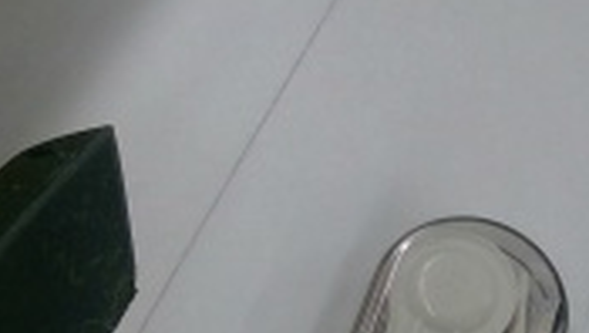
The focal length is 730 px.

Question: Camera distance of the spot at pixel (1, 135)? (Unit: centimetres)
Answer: Approximately 19.9 centimeters

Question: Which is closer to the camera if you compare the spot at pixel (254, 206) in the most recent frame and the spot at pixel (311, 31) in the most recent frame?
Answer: The spot at pixel (254, 206) in the most recent frame

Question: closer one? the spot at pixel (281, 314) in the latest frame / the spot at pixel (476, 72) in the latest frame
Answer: The spot at pixel (281, 314) in the latest frame

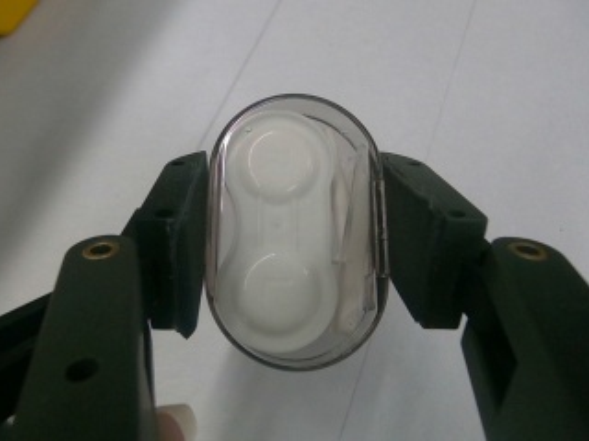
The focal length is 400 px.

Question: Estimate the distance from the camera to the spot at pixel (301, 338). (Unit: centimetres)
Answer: Approximately 8.1 centimeters

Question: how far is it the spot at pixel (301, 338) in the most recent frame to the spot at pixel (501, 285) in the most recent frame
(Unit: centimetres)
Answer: Approximately 3.8 centimeters

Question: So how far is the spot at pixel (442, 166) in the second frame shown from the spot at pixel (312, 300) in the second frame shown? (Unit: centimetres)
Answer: Approximately 11.4 centimeters

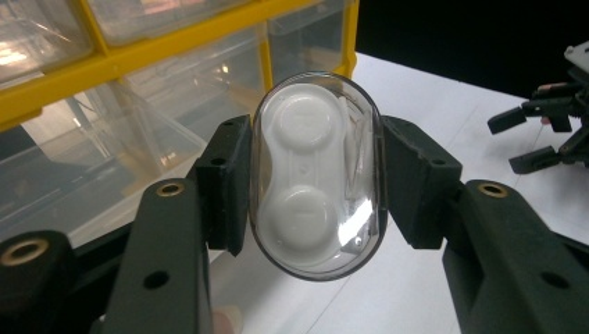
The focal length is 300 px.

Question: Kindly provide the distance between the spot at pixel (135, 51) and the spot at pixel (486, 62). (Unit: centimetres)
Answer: Approximately 88.3 centimeters

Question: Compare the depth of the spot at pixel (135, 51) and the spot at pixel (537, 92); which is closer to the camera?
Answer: The spot at pixel (135, 51)

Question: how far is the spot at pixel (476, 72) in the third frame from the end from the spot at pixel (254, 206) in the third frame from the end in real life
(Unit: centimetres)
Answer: Approximately 7.2 centimeters

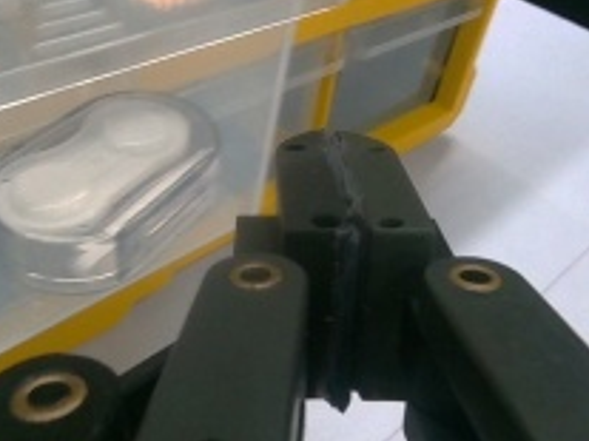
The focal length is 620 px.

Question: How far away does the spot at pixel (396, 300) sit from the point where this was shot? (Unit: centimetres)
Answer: Approximately 9.4 centimeters

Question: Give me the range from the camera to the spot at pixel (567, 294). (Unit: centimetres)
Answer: Approximately 33.4 centimeters

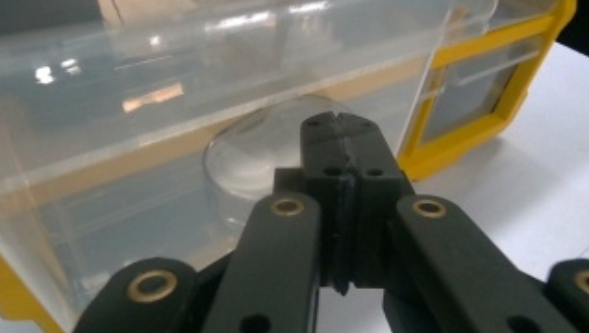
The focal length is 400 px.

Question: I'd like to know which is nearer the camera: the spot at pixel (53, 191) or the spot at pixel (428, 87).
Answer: The spot at pixel (53, 191)

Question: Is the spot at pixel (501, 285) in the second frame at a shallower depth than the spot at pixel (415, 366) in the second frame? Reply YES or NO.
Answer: YES

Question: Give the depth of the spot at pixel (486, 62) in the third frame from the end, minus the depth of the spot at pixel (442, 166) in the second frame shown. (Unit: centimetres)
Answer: 61.5 centimeters

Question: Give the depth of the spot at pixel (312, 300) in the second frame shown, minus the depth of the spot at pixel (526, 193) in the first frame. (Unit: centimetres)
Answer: -9.7 centimeters

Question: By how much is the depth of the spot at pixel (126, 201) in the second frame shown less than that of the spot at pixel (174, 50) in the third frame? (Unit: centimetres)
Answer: 3.0 centimeters

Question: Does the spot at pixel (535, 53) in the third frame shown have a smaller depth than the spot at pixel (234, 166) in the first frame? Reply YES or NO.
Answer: NO

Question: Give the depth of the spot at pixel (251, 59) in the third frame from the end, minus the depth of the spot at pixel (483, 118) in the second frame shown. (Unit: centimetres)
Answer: 6.7 centimeters

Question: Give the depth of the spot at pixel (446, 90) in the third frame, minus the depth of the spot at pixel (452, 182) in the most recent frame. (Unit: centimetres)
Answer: 20.5 centimeters

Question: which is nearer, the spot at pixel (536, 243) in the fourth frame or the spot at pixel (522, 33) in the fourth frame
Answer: The spot at pixel (536, 243) in the fourth frame

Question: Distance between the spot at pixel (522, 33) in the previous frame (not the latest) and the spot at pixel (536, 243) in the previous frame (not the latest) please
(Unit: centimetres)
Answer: Approximately 29.9 centimeters

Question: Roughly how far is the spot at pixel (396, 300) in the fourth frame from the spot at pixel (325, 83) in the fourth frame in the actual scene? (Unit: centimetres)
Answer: Approximately 22.7 centimeters

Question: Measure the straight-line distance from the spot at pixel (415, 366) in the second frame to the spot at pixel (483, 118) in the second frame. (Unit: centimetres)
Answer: Approximately 11.2 centimeters

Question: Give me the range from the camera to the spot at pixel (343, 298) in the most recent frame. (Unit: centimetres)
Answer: Approximately 24.7 centimeters

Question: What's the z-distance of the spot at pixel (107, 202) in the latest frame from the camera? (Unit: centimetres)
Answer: Approximately 15.9 centimeters

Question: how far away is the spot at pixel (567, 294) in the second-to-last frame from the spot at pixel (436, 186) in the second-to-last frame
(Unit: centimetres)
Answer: Approximately 10.1 centimeters

